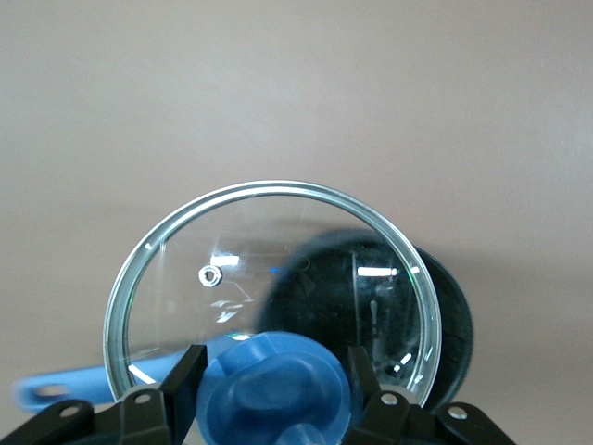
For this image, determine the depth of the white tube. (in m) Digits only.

no white tube in view

Checking: how far is the blue knob from my camera right now, in m? Digits only.

0.138

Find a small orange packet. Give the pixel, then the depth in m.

not visible

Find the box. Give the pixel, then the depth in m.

not found

Compute the depth difference, the spot at column 155, row 182 minus the spot at column 297, row 427. (in m) Digits only.

0.207

